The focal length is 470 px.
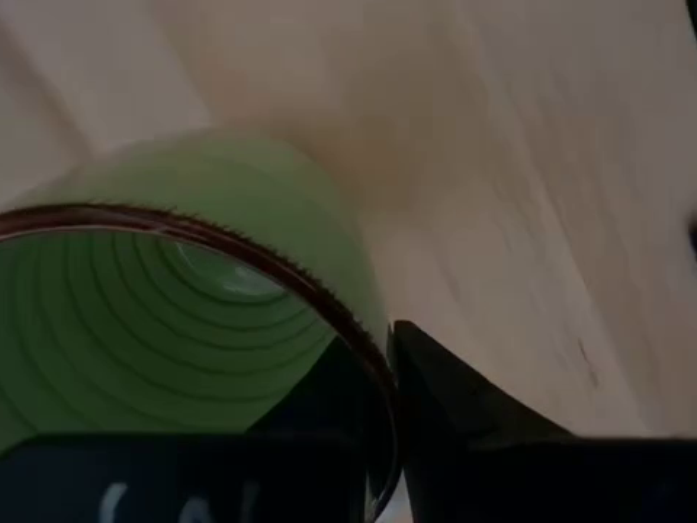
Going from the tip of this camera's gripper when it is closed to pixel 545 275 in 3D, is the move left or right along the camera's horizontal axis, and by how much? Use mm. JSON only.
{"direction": "right", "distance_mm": 66}

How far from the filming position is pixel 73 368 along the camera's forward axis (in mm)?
117

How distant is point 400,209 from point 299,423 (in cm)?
12.2

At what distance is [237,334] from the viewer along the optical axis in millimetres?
157

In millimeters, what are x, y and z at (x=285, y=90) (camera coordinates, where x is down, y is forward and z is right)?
(-59, 162, -22)

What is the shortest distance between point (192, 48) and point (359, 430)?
147 mm

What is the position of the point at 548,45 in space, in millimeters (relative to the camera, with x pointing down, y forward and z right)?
(-69, 151, 64)

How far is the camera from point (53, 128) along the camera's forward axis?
6.84 inches

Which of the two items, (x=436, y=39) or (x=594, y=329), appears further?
(x=594, y=329)

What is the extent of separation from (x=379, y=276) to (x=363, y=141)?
5.2cm

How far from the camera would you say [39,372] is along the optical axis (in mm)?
111

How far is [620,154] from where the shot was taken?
161mm

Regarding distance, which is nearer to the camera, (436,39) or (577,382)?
(436,39)

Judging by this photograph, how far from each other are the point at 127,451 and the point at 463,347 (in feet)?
0.56

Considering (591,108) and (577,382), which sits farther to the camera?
(577,382)

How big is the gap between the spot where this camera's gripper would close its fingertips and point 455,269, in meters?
0.08

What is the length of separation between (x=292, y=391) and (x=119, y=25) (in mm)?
151

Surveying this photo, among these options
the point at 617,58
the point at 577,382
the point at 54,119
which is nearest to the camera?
the point at 617,58

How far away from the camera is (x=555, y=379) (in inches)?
7.64

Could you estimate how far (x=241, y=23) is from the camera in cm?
15.6

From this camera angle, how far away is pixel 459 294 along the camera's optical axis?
0.604 feet

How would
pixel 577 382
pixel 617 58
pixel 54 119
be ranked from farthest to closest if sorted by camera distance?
pixel 577 382 > pixel 54 119 > pixel 617 58

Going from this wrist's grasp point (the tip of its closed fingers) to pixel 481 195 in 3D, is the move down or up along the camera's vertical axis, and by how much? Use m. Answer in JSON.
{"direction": "up", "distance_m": 0.044}

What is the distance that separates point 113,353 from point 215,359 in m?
0.03

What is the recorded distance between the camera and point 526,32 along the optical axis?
15.0 centimetres

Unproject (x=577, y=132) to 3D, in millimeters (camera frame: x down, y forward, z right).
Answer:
(-43, 160, 77)

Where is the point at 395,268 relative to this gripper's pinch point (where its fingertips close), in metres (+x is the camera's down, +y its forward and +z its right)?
(-0.018, 0.073, 0.009)
